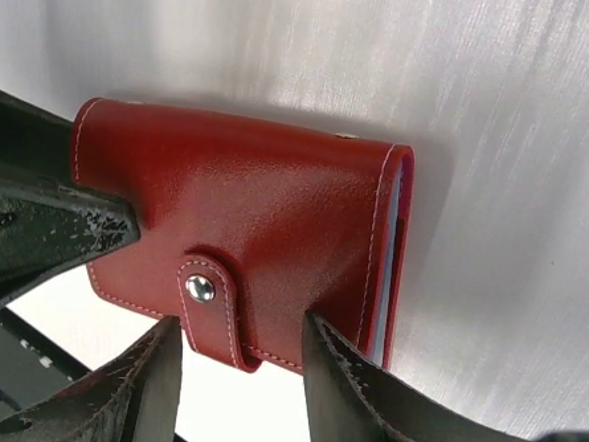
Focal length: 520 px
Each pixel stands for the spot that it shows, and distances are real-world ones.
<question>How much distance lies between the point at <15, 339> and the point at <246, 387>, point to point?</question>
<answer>165 millimetres or so.</answer>
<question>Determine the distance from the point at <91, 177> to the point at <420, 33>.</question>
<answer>I get 107 millimetres.</answer>
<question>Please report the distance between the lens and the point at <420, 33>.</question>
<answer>Depth: 119 millimetres.</answer>
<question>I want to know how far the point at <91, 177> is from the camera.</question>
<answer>Around 164 millimetres.</answer>
